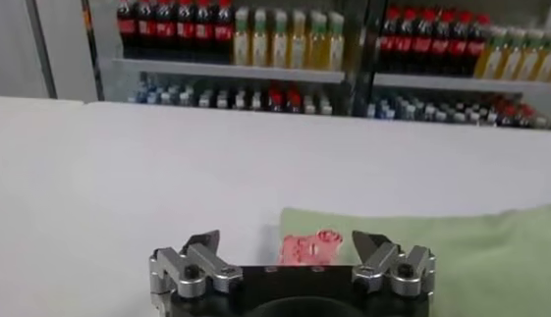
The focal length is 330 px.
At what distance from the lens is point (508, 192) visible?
41.6 cm

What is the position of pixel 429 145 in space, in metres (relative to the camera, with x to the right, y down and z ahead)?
(0.247, -0.021, 0.524)

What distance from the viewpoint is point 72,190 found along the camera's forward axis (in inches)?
13.78

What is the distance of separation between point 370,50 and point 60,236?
1.100 metres

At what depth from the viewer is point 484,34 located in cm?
125.4

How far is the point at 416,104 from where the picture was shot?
1.425 metres

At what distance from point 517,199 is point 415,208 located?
0.470 feet

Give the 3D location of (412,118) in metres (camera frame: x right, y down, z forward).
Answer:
(0.567, -0.167, 1.356)

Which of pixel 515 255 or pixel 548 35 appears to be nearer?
pixel 515 255

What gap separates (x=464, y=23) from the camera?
4.054ft

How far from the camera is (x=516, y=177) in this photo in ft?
1.489

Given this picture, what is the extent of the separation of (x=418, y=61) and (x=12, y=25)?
2.098m

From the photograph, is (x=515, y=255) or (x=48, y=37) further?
(x=48, y=37)

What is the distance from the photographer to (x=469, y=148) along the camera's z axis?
1.721ft

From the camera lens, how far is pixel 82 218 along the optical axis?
314 millimetres

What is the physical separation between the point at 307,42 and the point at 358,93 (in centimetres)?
27.7

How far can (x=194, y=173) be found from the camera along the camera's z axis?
0.401 meters

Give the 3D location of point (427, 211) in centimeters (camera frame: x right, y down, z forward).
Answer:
(17.1, 6.0, 36.7)

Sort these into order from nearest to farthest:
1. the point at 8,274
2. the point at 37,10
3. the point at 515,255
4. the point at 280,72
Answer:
the point at 8,274, the point at 515,255, the point at 280,72, the point at 37,10

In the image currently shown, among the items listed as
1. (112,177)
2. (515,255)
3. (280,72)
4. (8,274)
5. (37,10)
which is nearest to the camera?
(8,274)

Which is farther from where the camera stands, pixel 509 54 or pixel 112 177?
pixel 509 54

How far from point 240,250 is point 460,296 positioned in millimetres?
186

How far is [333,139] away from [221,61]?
33.86 inches
